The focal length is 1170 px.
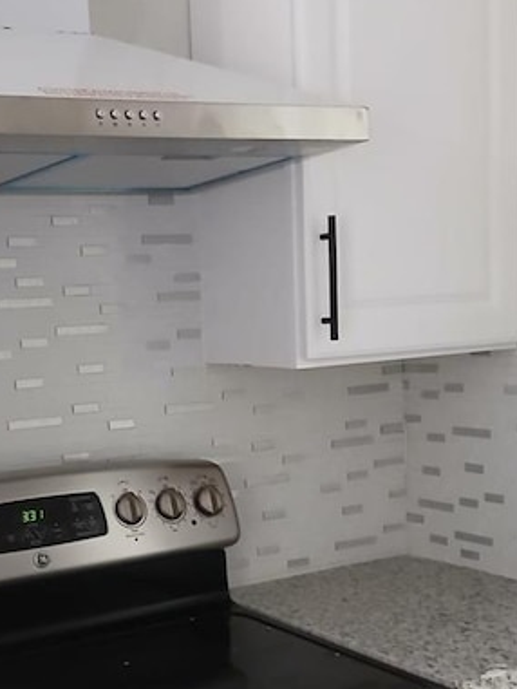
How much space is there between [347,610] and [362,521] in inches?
14.0

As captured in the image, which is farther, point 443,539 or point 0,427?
point 443,539

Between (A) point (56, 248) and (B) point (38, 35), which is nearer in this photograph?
(B) point (38, 35)

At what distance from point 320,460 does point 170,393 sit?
0.35m

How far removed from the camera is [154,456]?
2018 mm

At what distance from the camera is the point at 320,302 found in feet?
5.93

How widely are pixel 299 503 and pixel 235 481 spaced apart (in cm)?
15

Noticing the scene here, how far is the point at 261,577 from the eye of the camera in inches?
83.8

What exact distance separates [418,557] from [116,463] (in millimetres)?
705

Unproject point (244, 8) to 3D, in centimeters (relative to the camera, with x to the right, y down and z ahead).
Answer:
(-2, -52, 189)

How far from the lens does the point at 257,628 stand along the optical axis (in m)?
1.87

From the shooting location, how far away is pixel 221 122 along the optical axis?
152 centimetres

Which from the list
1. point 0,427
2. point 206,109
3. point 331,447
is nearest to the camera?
point 206,109

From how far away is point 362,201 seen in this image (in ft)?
6.06

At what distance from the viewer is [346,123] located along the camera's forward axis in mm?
1644

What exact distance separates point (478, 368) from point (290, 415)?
34 cm

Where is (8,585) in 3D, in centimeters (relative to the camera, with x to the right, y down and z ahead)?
(-38, 36, 172)

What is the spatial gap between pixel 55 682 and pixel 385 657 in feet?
1.56

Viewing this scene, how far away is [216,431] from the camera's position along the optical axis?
6.84ft

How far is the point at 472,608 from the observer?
75.2 inches

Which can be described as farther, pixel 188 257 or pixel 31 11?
pixel 188 257

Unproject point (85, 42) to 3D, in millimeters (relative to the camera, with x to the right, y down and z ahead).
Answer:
(-237, -408, 1633)

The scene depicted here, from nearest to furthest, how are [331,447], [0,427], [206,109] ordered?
[206,109]
[0,427]
[331,447]
